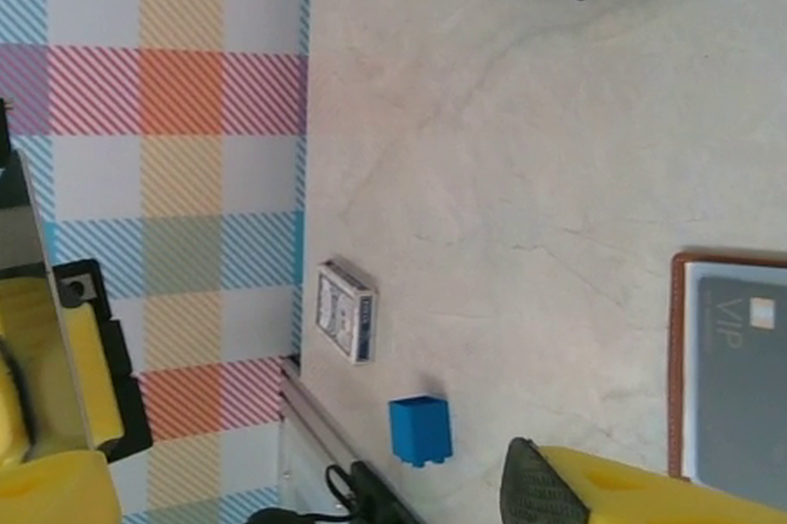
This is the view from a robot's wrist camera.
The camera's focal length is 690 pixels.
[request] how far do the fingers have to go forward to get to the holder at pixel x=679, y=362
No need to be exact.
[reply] Approximately 17 centimeters.
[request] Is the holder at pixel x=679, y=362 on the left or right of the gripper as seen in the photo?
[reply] That's right.
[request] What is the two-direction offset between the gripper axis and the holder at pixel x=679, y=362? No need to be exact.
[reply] Shift 16 centimeters to the right and 11 centimeters down.
